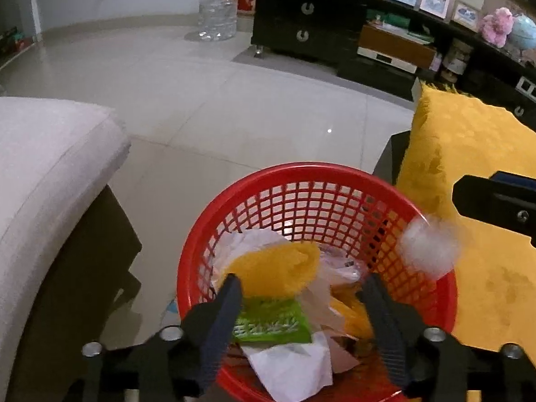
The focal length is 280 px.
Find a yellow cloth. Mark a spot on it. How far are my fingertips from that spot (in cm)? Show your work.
Where the fingertips would meet: at (300, 285), depth ≈ 13.1 cm
Yellow cloth: at (279, 271), depth ≈ 18.0 cm
Forward = object depth − fingertip depth = 18.0 − 13.1 = 4.9 cm
Right of the fingertips ≈ -1.4 cm
Down from the fingertips ≈ 0.4 cm
Distance = √(forward² + right² + down²) = √(4.9² + (-1.4)² + 0.4²) = 5.1 cm
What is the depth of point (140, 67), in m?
1.06
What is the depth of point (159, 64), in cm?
108.6
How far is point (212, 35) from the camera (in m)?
1.29
